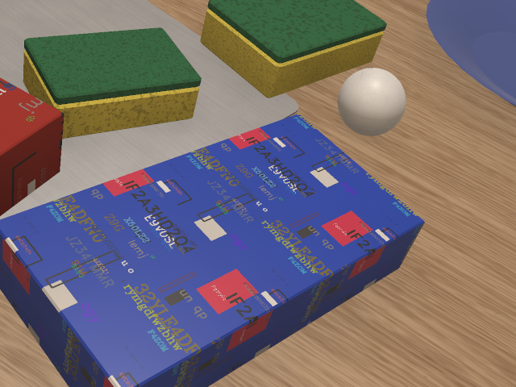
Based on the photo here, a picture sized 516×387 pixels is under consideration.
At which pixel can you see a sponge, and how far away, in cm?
(111, 79), 38.7 cm

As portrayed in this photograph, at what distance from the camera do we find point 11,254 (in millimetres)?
283

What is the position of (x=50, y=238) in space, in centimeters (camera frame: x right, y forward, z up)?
(-8.4, 28.9, -1.8)

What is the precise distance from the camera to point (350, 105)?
1.441 feet

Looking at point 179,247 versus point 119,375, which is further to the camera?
point 179,247

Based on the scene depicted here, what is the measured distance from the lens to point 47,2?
0.484m

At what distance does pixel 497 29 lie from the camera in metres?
0.620

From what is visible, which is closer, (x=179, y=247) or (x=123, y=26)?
(x=179, y=247)

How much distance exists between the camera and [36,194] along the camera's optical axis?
1.163ft

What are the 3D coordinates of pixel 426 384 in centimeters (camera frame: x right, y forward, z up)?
(7.8, 32.9, -8.8)

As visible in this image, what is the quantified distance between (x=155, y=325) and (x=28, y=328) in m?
0.063

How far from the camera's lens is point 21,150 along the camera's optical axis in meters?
0.326

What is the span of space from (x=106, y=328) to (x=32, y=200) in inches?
4.45

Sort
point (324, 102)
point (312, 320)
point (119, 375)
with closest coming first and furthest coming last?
point (119, 375)
point (312, 320)
point (324, 102)

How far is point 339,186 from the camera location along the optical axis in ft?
1.171

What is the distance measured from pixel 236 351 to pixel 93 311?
0.204 ft

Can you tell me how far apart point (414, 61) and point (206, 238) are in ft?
1.006

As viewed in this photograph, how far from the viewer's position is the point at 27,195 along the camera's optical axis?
1.151 feet
